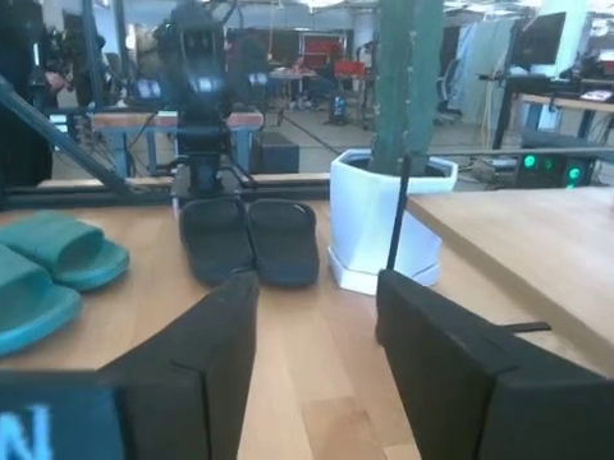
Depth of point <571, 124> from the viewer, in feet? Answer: 10.4
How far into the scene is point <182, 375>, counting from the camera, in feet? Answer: 0.2
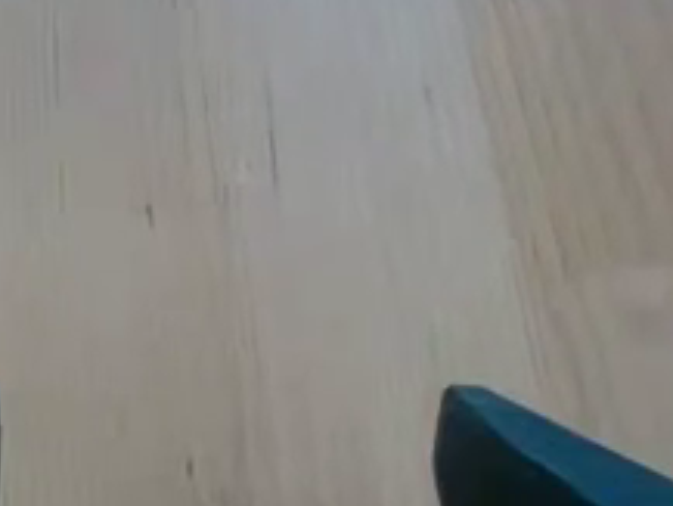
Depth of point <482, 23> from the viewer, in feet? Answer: 0.6
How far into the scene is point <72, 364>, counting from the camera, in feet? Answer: 0.6
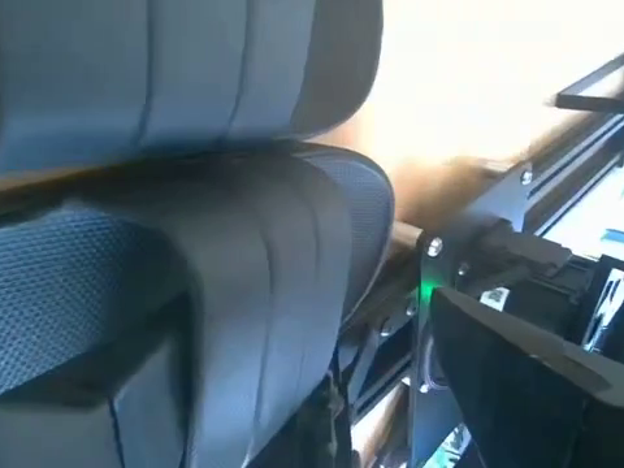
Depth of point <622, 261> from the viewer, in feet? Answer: 0.7
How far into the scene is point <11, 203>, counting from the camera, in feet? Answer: 0.3
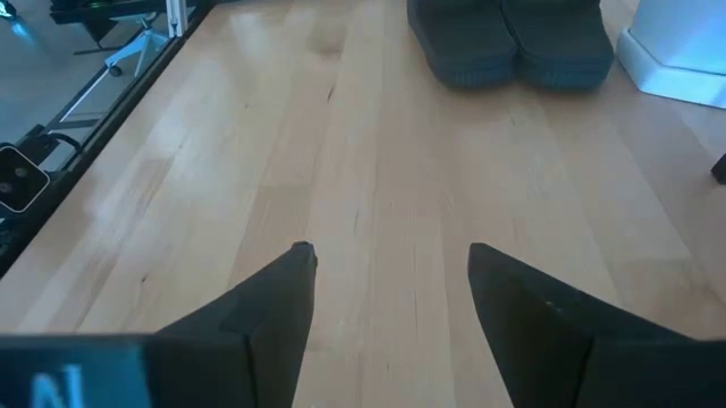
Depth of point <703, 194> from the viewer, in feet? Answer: 0.8
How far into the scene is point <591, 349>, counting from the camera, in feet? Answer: 0.2
